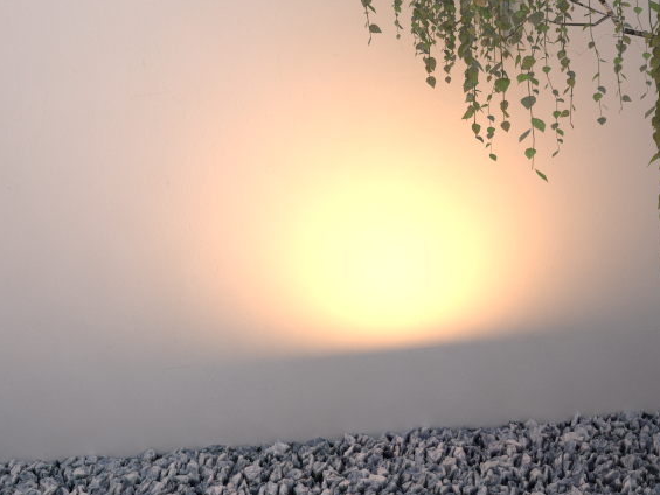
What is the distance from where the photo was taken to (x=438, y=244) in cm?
314

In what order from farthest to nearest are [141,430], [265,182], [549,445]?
[141,430] → [265,182] → [549,445]

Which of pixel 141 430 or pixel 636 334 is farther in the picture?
pixel 141 430

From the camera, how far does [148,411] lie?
133 inches

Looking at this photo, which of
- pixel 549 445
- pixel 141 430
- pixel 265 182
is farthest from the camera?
pixel 141 430

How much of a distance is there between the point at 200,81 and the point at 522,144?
102 cm

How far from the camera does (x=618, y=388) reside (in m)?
3.14

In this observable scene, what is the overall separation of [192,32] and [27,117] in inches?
22.4

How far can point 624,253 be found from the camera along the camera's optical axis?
306 centimetres

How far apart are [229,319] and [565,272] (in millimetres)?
1090

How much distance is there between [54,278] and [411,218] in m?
1.14

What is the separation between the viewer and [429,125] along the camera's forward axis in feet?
10.1

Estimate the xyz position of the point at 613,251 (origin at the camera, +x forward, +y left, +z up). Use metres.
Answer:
(3.06, -0.91, -0.01)

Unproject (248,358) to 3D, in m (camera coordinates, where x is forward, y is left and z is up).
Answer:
(3.31, 0.24, -0.36)

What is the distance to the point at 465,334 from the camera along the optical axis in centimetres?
318

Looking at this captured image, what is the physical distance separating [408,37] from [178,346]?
1.22 m

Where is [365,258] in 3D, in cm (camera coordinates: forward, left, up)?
(319, -12, -4)

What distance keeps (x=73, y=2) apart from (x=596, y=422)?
2096 mm

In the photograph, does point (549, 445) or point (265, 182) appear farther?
point (265, 182)

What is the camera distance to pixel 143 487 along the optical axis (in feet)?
10.2

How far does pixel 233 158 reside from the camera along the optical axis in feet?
10.5

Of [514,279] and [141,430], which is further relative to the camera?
[141,430]

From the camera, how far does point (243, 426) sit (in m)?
3.35
